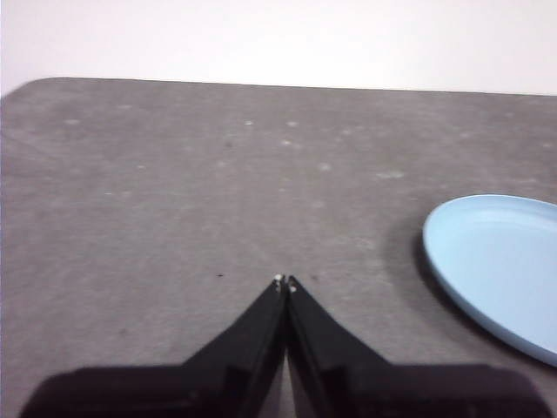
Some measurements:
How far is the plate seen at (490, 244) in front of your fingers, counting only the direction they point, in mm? 208 millimeters from the fingertips.
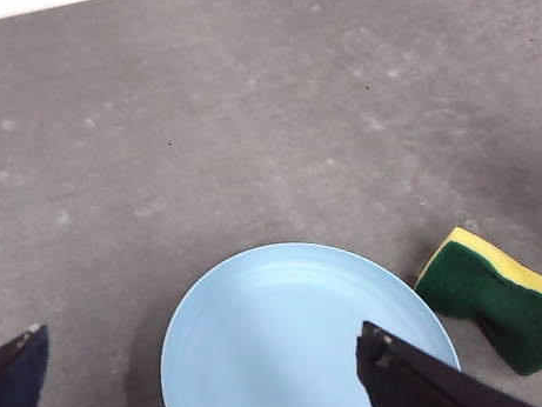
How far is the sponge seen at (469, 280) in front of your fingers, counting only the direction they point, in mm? 229 millimeters from the fingertips.
